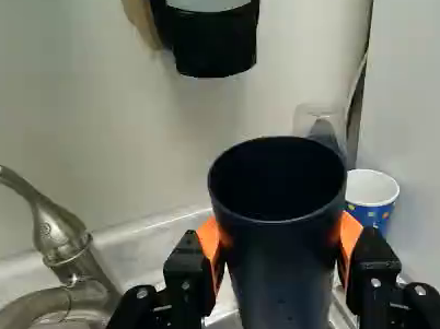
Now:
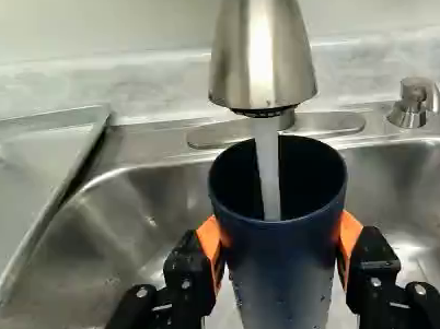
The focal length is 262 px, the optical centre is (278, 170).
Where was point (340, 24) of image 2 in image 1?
[175, 202]
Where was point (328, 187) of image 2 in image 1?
moved
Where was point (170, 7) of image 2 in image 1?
out of view
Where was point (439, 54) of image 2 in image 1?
hidden
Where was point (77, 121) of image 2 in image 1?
out of view
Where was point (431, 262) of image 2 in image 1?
out of view
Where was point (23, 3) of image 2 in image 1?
out of view
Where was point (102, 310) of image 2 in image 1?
out of view
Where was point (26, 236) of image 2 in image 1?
out of view
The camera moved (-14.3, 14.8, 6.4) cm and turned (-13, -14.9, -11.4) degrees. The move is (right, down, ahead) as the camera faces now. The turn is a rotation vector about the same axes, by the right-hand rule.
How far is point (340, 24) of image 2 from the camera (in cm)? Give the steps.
Same point in image 1: (175, 202)
Lens distortion: small
Corrected for the turn = (175, 202) rotated by (13, 14.9, 11.4) degrees = (249, 129)
Parallax in y = 129 - 24 = 105 px
Pixels from centre = 129 - 170 = -41 px
Depth = (focal length * move down - pixels from centre * move ahead) / parallax = (262 * 14.8 - (-41) * 6.4) / 105 = (3877.6 - (-262.4)) / 105 = 4140 / 105 = 39.4 cm
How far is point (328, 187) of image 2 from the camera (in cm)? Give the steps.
Same point in image 1: it moved, so can't triangulate
Depth ≈ 13.8 cm
